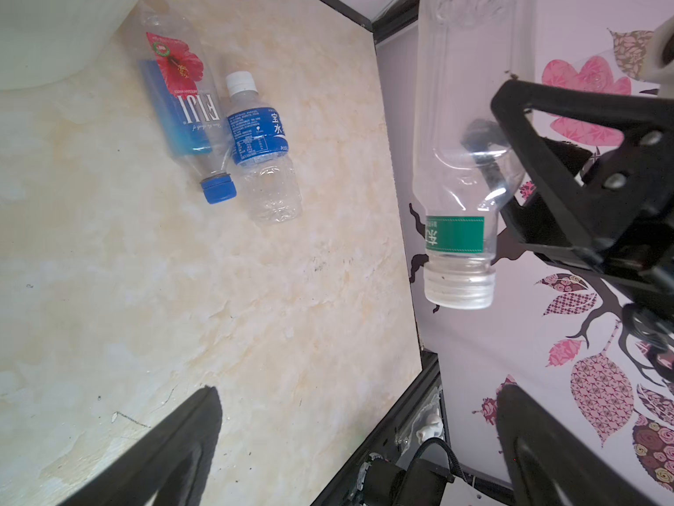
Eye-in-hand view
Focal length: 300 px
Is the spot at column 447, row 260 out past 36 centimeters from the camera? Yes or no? no
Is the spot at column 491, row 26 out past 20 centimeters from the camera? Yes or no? no
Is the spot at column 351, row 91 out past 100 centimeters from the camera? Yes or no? no
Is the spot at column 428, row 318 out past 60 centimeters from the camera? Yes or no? yes
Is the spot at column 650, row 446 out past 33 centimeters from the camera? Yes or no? yes
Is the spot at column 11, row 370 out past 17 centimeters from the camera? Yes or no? yes
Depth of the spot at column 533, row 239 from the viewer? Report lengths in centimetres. 18.0 centimeters
